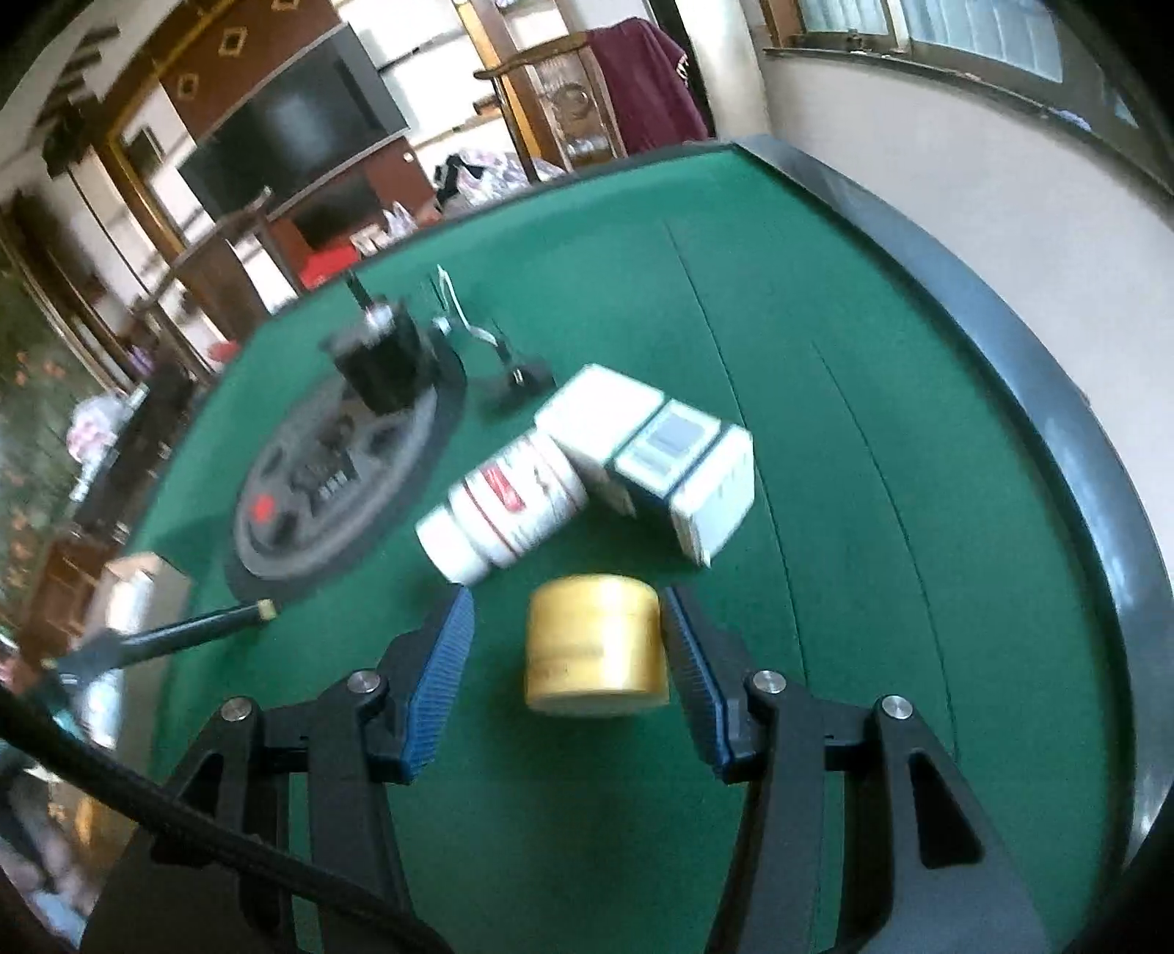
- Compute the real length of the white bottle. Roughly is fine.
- 6 centimetres.
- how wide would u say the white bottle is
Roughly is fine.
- 4 centimetres.
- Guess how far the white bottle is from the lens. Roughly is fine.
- 15 centimetres.
